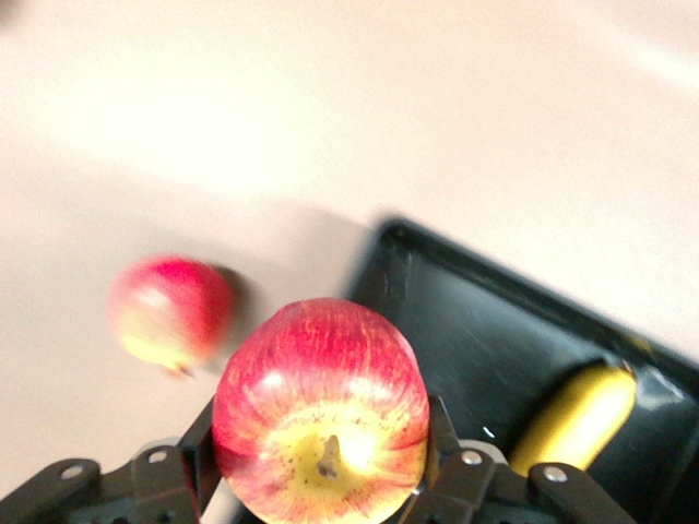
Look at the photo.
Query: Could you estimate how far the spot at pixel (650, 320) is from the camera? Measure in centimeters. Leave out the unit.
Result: 33.1
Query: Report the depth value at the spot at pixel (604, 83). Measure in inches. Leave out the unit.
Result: 12.6
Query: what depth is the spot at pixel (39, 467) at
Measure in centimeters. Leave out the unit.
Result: 36.4
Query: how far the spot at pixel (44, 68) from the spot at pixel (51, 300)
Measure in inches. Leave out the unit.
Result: 7.4
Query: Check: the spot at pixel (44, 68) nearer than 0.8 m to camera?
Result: yes
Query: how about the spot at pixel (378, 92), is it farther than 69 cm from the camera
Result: no
